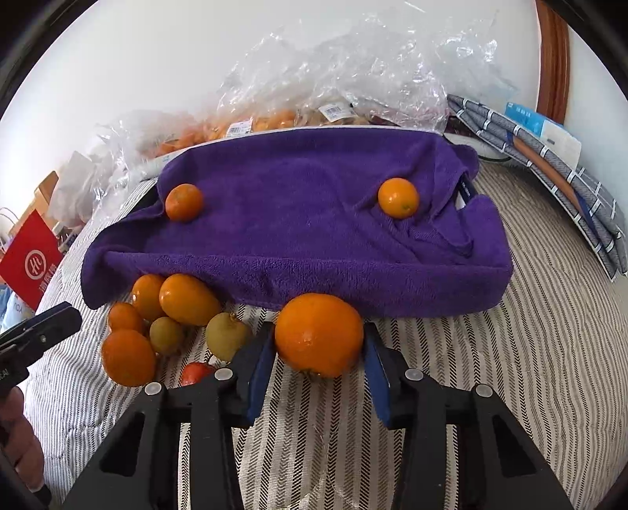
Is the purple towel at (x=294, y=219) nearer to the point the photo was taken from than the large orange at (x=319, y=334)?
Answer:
Nope
